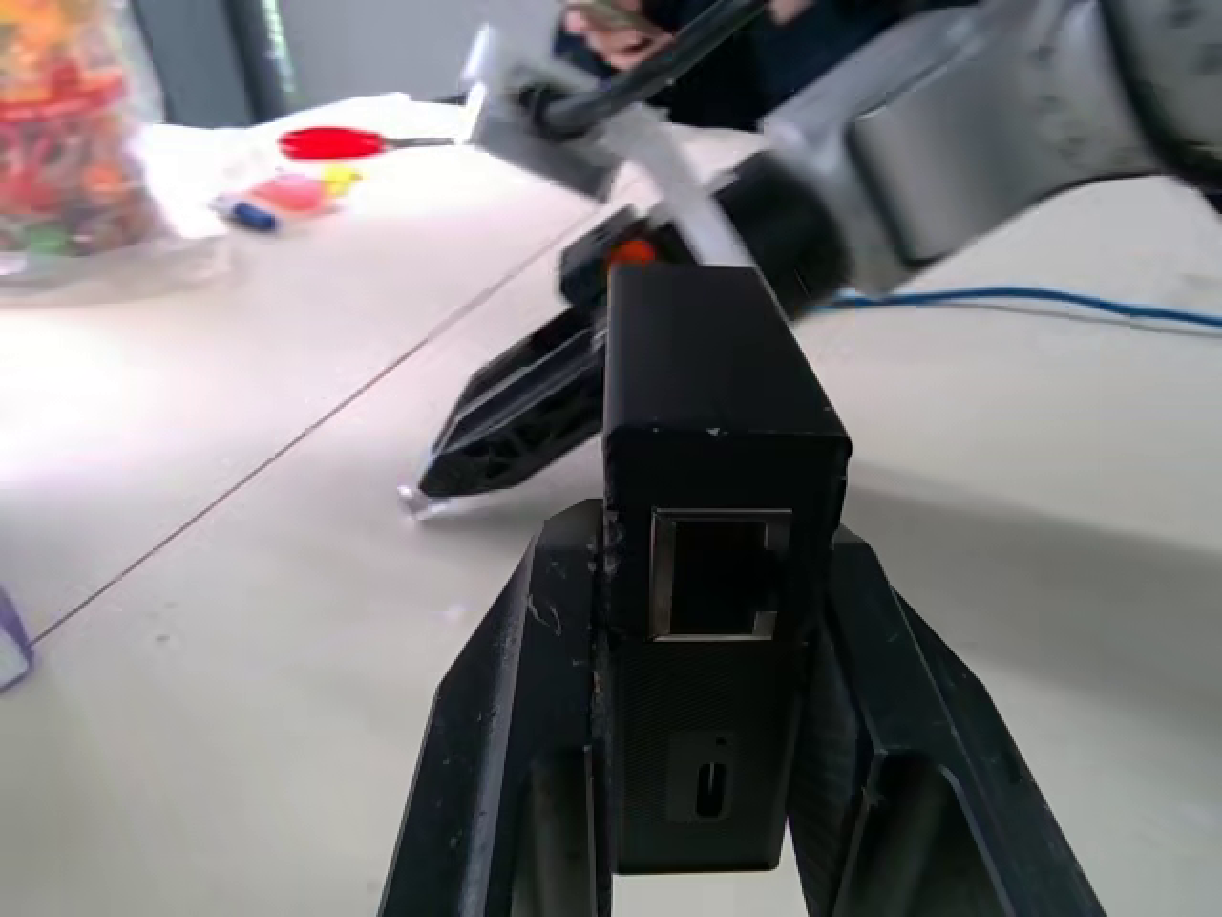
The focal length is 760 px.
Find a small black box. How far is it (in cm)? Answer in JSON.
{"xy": [728, 447], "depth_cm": 6.5}
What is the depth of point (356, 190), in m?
0.55
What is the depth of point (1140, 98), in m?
0.16
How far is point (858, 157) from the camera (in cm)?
18.2
